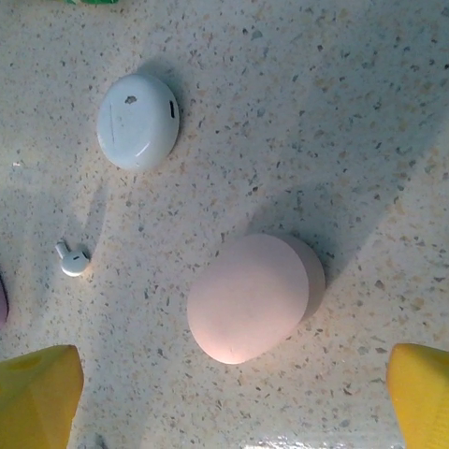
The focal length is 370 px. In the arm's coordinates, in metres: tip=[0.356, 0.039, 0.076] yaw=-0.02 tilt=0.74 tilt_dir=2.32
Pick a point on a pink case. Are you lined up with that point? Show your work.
Pink case: pixel (251, 296)
Spot straight below the gripper: (299, 330)
Gap right in the picture ≈ -0.017 m
Gap up in the picture ≈ 0.012 m
Picture right, in the arm's axes = (cos(yaw), sin(yaw)) = (cos(-0.02), sin(-0.02)) = (1.000, -0.020)
Picture up, in the arm's axes = (-sin(yaw), cos(yaw)) = (0.020, 1.000)
Move = gap right × picture right + gap up × picture up = -0.017 × (1.000, -0.020) + 0.012 × (0.020, 1.000) = (-0.017, 0.012) m
New position = tip + move = (0.356, 0.039) + (-0.017, 0.012) = (0.339, 0.051) m
Distance to move = √((-0.017)² + 0.012²) = 0.021 m
Lined up (within 0.02 m)? 0.021 ≥ 0.02, so no
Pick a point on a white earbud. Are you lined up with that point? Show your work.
White earbud: pixel (72, 259)
Spot straight below the gripper: (299, 330)
Gap right in the picture ≈ -0.153 m
Gap up in the picture ≈ 0.023 m
Picture right, in the arm's axes = (cos(yaw), sin(yaw)) = (cos(-0.02), sin(-0.02)) = (1.000, -0.020)
Picture up, in the arm's axes = (-sin(yaw), cos(yaw)) = (0.020, 1.000)
Move = gap right × picture right + gap up × picture up = -0.153 × (1.000, -0.020) + 0.023 × (0.020, 1.000) = (-0.153, 0.026) m
New position = tip + move = (0.356, 0.039) + (-0.153, 0.026) = (0.203, 0.065) m
Distance to move = √((-0.153)² + 0.026²) = 0.155 m
Lined up (within 0.02 m)? 0.155 ≥ 0.02, so no
